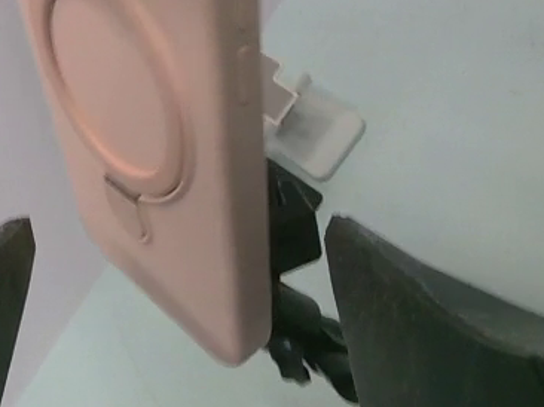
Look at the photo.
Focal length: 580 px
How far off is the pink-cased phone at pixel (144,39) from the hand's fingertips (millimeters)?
It's 55 millimeters.
